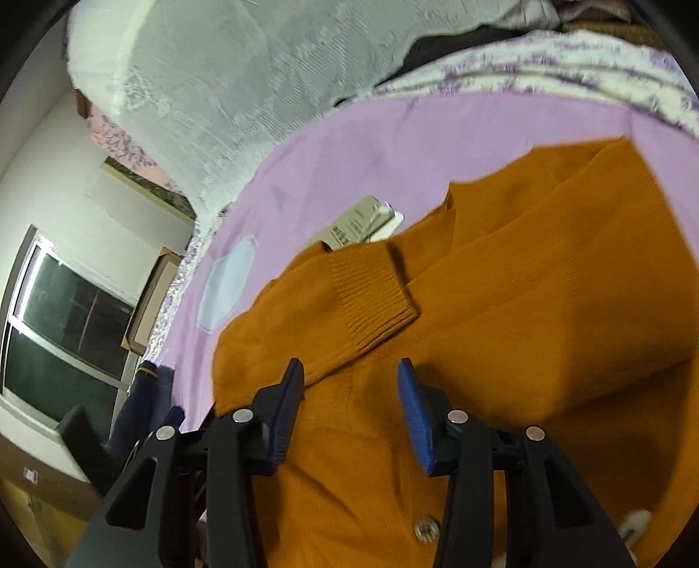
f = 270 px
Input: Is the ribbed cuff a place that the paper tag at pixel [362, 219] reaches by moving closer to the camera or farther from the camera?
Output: closer
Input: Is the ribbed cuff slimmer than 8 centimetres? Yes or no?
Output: yes
